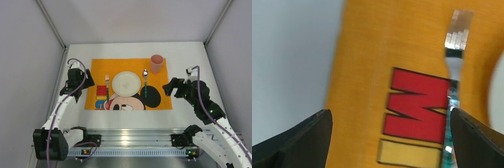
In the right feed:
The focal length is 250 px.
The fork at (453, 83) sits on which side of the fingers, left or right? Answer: Going by the photo, right.
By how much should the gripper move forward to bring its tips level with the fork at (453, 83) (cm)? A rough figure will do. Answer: About 11cm, forward only.
